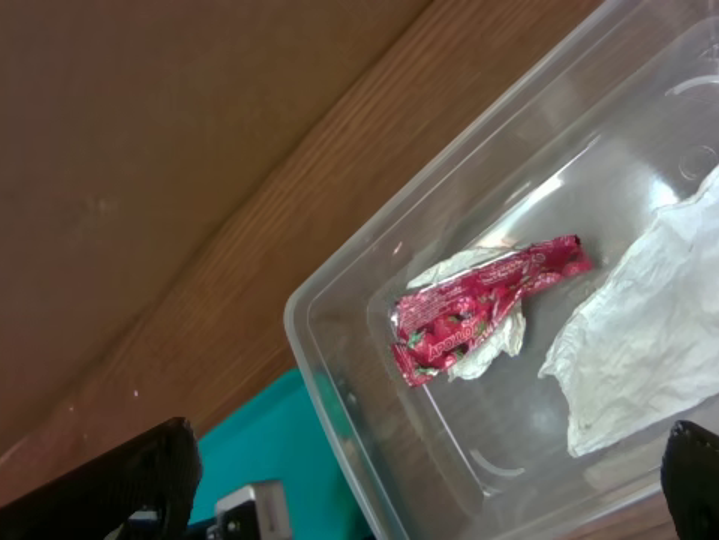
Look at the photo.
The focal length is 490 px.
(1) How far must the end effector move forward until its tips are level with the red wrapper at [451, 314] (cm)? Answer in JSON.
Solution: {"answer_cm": 20.4}
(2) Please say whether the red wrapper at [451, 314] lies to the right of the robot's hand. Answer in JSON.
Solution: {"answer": true}
